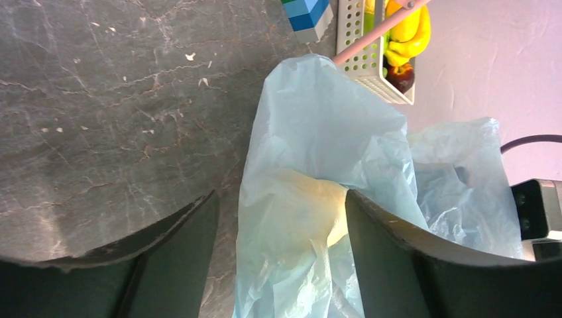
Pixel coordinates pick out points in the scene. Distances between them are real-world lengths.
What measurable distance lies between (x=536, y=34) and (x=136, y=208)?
2.627ft

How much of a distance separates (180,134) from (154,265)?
190mm

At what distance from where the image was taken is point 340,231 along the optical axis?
180 millimetres

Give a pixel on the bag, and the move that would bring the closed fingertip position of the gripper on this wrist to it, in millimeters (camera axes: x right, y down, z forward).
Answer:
(318, 126), offset (26, -44, 66)

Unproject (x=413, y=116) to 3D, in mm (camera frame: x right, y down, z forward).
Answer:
(335, -114, 750)

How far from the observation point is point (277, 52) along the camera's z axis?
35.7cm

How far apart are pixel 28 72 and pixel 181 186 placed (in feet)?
0.419

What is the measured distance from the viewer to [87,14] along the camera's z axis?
18.4cm

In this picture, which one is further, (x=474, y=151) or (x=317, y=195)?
(x=474, y=151)

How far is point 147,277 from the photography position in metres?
0.069

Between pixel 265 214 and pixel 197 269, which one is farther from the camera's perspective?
pixel 265 214

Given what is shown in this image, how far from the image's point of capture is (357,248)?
0.121m

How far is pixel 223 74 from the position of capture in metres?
0.284

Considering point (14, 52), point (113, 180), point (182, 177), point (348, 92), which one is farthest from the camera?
point (182, 177)

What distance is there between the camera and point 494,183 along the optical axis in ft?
0.723

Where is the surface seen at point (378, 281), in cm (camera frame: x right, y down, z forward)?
(3.1, 4.0, 9.5)

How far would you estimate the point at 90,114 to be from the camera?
0.618 feet

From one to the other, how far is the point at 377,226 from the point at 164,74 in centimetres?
20.8
